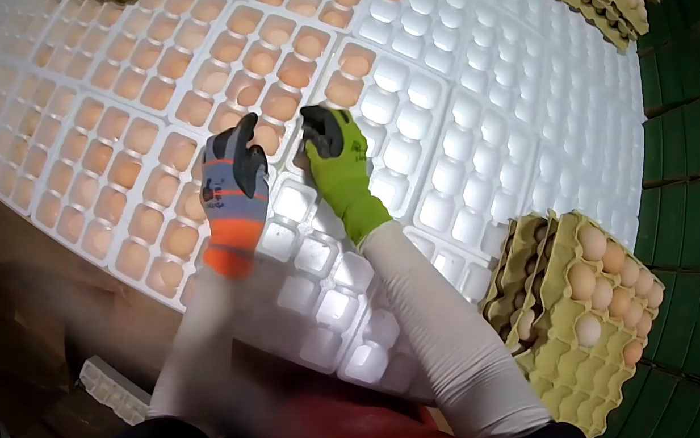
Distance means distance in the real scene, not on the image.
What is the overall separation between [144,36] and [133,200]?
278 millimetres

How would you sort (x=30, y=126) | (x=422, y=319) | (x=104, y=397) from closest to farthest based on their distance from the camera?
(x=422, y=319), (x=30, y=126), (x=104, y=397)

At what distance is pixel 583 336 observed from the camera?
0.353m

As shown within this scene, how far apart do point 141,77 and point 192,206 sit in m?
0.231

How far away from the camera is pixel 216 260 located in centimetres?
36.6

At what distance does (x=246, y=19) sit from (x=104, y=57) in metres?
0.254

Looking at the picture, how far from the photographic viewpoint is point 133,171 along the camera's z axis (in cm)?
45.9

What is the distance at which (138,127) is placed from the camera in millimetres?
461

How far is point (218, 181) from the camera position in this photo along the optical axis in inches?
13.83

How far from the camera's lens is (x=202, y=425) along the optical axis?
0.930ft

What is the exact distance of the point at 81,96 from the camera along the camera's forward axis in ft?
1.349

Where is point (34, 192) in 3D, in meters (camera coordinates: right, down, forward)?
(-0.506, -0.041, 0.392)

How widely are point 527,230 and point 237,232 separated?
0.393 m

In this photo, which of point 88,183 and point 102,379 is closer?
point 88,183

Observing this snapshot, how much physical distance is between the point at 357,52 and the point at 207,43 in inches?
9.59

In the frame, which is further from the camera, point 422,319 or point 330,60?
point 330,60

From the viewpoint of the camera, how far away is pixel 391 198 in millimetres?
499

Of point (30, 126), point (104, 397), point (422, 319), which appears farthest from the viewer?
point (104, 397)

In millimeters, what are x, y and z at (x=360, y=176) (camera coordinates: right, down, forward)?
(12, -48, 402)

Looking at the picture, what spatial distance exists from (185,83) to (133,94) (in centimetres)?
9.6

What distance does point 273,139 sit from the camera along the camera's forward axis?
1.608 ft

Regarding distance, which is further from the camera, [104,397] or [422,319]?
[104,397]

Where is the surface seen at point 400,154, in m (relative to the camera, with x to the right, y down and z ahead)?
(0.076, -0.095, 0.509)
